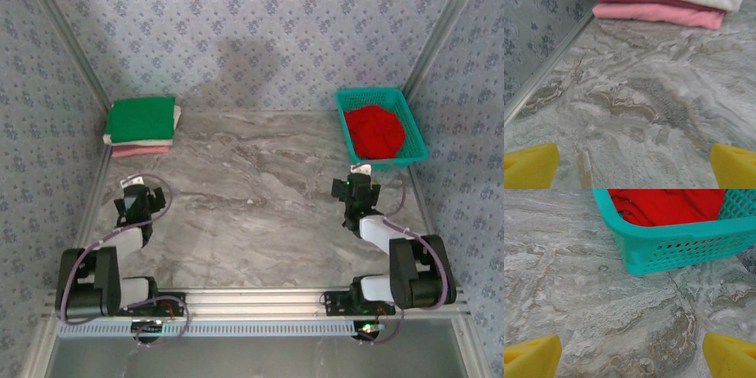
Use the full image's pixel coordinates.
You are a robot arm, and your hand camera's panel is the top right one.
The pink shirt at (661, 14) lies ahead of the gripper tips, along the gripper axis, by 205 mm.
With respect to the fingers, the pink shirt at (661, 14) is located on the right.
